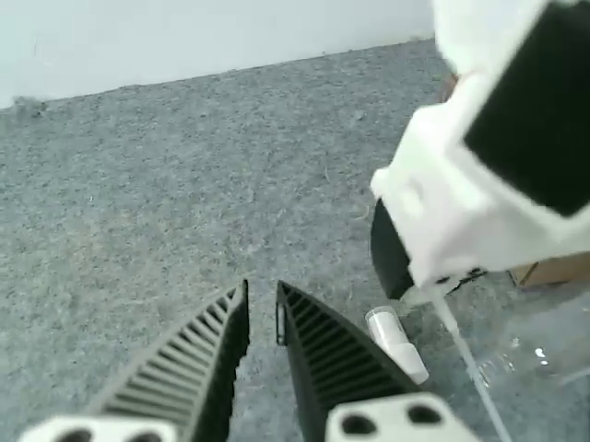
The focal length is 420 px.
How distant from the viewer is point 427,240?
105 millimetres

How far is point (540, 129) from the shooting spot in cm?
6.9

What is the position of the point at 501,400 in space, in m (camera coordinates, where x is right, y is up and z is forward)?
(0.096, -0.081, 0.191)

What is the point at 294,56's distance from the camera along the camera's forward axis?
1.239ft

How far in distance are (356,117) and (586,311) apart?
0.186 metres

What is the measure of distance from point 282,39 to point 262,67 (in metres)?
0.040

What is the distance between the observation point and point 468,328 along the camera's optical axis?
0.210 metres

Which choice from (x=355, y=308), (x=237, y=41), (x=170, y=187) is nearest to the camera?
(x=355, y=308)

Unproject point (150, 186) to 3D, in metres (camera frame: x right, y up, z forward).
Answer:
(-0.097, 0.026, 0.282)

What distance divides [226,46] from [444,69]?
0.614 feet

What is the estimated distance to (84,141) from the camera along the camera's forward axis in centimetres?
31.5

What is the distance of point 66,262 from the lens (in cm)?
25.4

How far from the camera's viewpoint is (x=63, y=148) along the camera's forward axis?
0.312 m

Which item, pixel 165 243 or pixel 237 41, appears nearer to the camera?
pixel 165 243

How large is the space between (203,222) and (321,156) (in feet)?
0.300

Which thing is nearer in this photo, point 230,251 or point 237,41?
point 230,251

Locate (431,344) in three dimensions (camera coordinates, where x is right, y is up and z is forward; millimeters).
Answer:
(69, -60, 207)

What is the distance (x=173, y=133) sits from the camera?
310 millimetres

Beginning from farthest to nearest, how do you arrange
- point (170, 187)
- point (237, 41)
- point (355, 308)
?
point (237, 41), point (170, 187), point (355, 308)

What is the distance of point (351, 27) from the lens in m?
0.372

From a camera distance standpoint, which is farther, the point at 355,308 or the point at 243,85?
the point at 243,85

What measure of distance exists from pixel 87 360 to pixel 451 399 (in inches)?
7.22

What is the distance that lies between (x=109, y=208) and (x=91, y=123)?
0.093 meters
